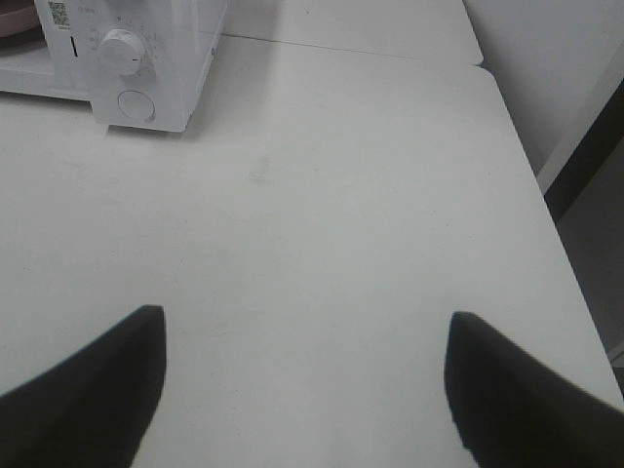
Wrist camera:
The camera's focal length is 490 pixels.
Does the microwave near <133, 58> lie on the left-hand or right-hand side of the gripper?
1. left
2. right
1
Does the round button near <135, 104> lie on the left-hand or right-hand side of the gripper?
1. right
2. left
2
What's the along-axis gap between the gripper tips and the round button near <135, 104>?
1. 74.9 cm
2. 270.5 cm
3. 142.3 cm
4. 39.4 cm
4
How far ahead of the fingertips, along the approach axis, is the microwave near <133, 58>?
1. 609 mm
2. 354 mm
2
